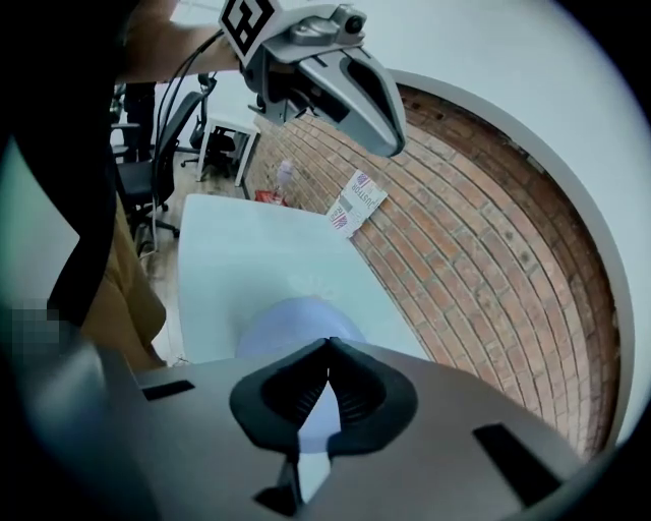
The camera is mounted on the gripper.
Q1. Camera-to-spot at (244, 210) range, in m? Round it.
A1. About 0.43 m

Q2. Need to know the nearer one: the table at (245, 245) or the plate at (290, 321).
A2. The plate

Q3. Which is more close to camera, the spot at (399, 173) or the spot at (258, 166)?
A3. The spot at (399, 173)

